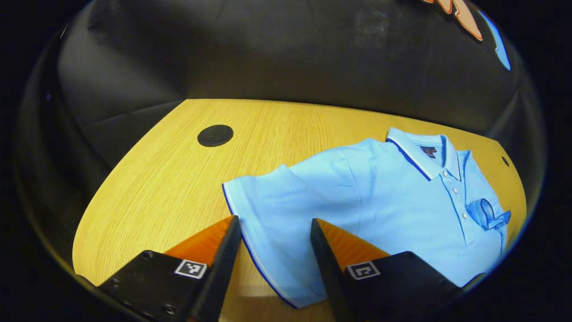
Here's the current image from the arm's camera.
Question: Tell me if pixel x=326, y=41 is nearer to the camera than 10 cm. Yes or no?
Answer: No

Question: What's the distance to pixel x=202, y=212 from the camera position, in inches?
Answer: 6 in

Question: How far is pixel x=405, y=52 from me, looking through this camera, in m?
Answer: 0.21 m

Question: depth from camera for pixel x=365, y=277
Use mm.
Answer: 60 mm

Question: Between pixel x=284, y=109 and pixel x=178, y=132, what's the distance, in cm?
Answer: 18 cm

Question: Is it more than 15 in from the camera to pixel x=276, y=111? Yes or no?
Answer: No

